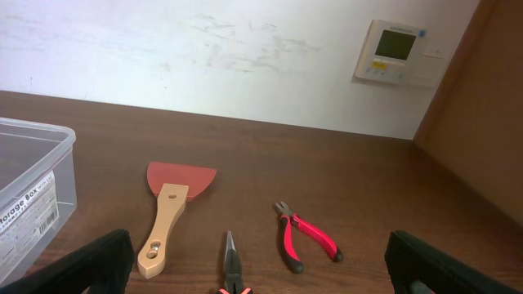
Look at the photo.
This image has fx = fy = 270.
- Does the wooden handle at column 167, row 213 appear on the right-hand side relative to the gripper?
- No
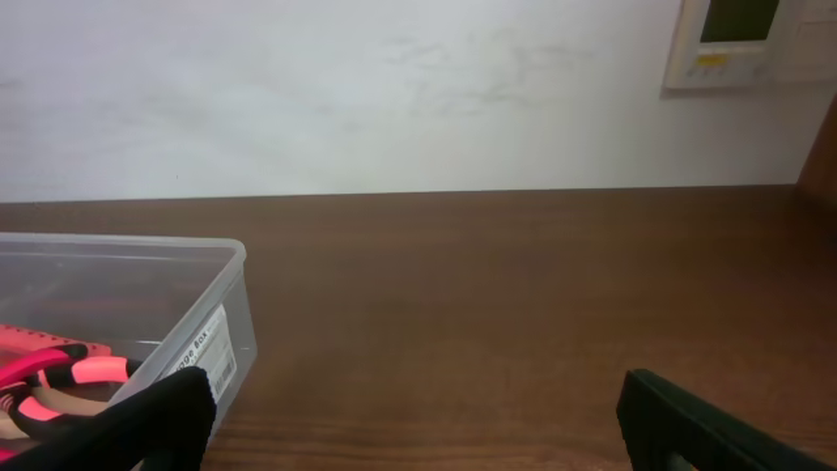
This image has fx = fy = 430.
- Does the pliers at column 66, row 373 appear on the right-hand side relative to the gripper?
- No
